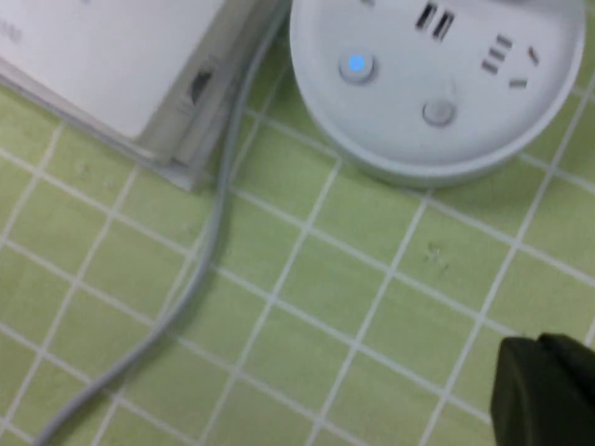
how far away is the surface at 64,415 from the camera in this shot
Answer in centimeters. Its depth is about 29.5 cm.
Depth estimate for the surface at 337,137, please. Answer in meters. The surface at 337,137 sits about 0.272 m away.
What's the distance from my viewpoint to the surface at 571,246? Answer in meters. Roughly 0.284 m.
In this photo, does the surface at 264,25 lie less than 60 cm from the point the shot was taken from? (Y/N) Y
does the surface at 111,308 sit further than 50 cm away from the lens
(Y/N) N
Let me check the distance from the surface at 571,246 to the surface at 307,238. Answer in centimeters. My estimate is 13.6 cm.
